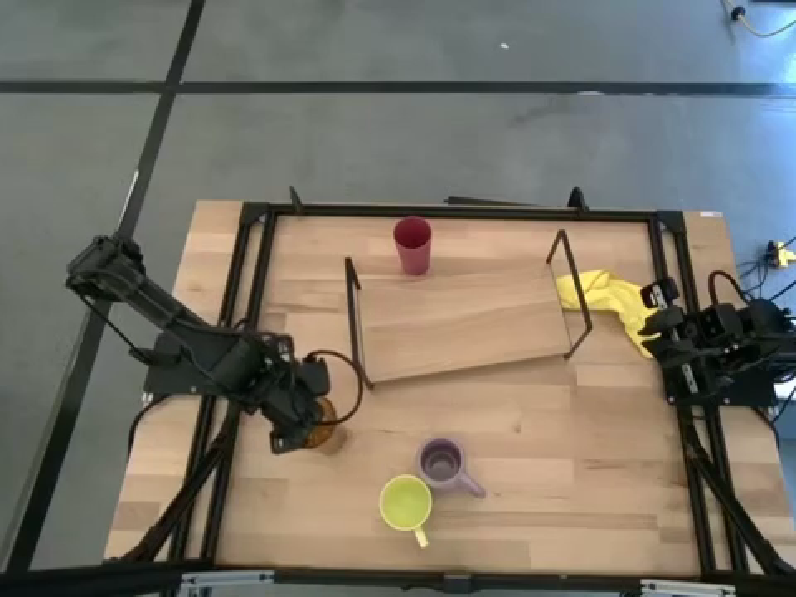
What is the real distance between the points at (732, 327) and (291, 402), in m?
0.607
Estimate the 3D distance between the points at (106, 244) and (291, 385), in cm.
31.2
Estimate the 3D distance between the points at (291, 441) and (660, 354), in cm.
56.0
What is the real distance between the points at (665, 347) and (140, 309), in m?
0.696
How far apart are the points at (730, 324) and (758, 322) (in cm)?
6.4
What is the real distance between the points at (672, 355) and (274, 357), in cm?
56.1
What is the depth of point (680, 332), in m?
0.787
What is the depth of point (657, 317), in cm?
79.7
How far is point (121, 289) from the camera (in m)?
0.652
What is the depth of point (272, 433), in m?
0.792
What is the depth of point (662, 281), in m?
0.811
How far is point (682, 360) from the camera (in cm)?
76.1
